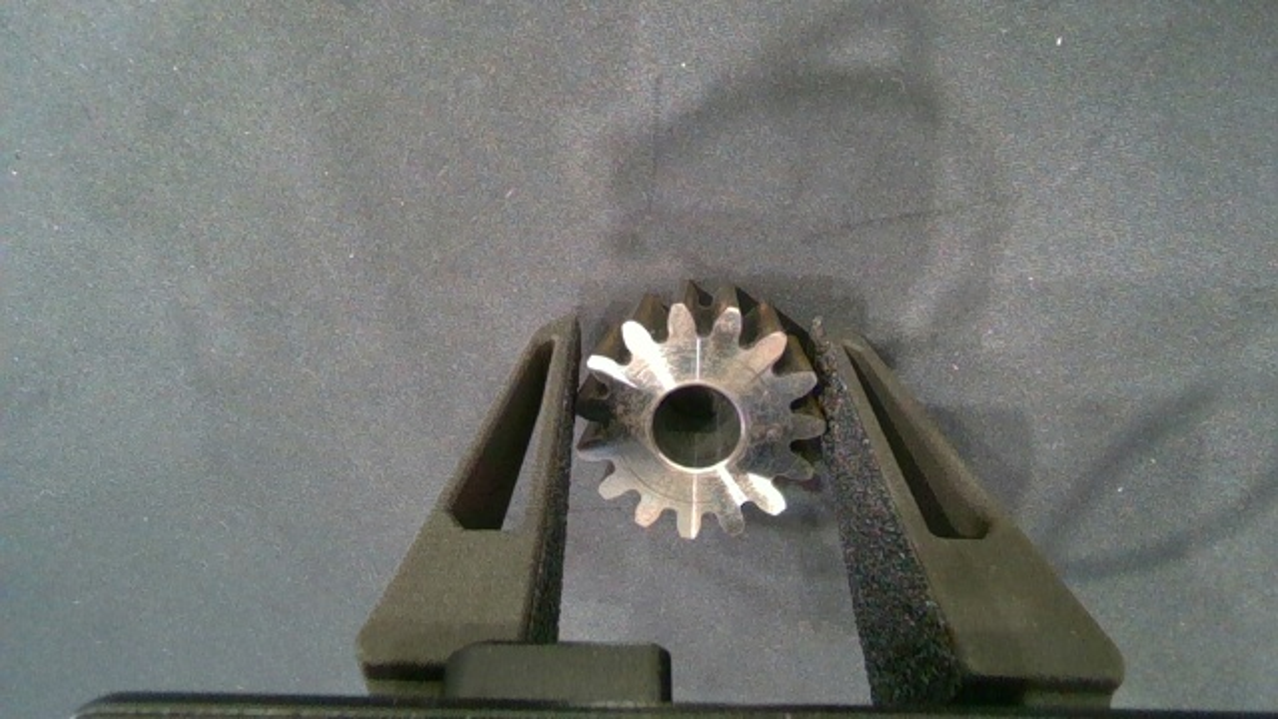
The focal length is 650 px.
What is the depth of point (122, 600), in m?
0.161
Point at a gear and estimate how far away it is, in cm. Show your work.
Pixel: (703, 372)
Endpoints: (601, 460), (806, 358)
Size in pixels = sqrt((806 - 601)^2 + (460 - 358)^2) = 229 px
Physical size: about 4.0 cm
Distance = focal length * physical size / size in pixels = 650 * 4.0 / 229 = 11.4 cm
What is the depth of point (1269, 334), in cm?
11.7
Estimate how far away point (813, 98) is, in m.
0.113
